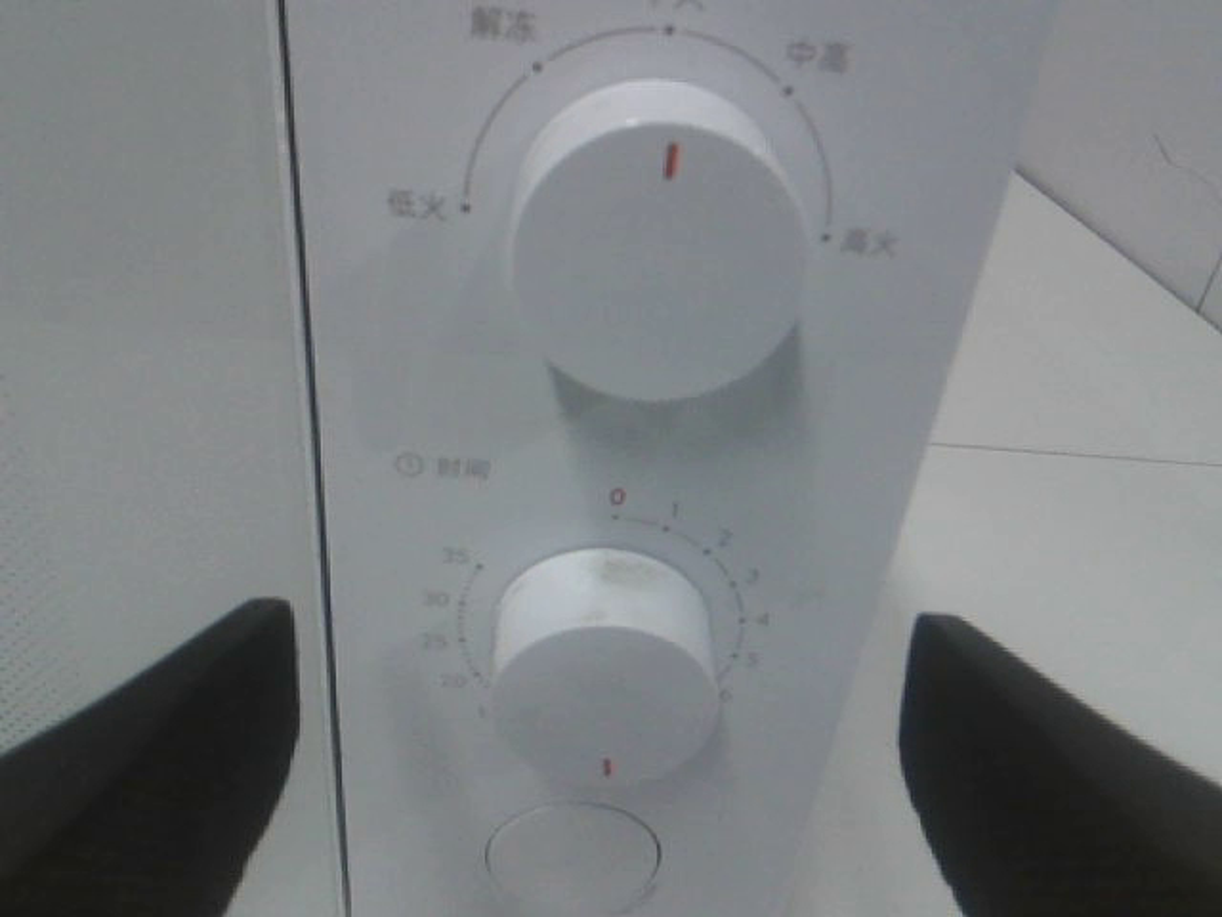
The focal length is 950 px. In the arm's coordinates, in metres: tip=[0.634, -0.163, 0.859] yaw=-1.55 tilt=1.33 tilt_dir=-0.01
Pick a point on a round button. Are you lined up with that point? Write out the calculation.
Round button: pixel (575, 862)
Spot straight below the gripper: below the image
Error right in the image ≈ -0.001 m
Error up in the image ≈ 0.035 m
Image right, in the arm's axes = (cos(yaw), sin(yaw)) = (cos(-1.55), sin(-1.55)) = (0.021, -1.000)
Image up, in the arm's axes = (-sin(yaw), cos(yaw)) = (1.000, 0.021)
Move = error right × image right + error up × image up = -0.001 × (0.021, -1.000) + 0.035 × (1.000, 0.021) = (0.035, 0.002) m
Target = tip + move = (0.634, -0.163) + (0.035, 0.002) = (0.669, -0.161) m
Distance to move = √(0.035² + 0.002²) = 0.035 m
Lined up (within 0.02 m)? 0.035 ≥ 0.02, so no
